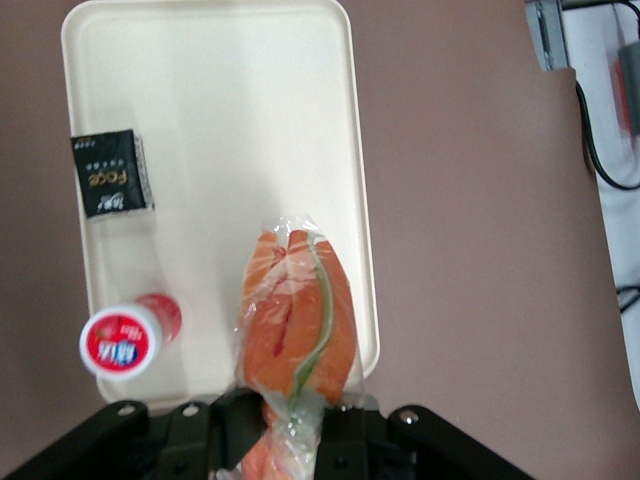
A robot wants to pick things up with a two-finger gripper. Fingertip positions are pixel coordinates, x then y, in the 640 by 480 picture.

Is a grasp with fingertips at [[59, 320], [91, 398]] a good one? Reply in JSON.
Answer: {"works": false, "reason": "misses"}

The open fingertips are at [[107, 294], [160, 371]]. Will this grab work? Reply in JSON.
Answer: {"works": true}

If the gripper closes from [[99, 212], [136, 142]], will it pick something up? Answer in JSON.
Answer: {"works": false, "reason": "too_narrow"}

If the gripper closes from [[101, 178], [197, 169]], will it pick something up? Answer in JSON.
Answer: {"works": false, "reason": "finger_hits_object"}

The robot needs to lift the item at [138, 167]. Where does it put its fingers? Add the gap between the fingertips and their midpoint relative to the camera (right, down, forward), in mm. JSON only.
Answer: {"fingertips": [[66, 172], [164, 163]], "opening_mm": 88, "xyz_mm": [-193, -67, 354]}

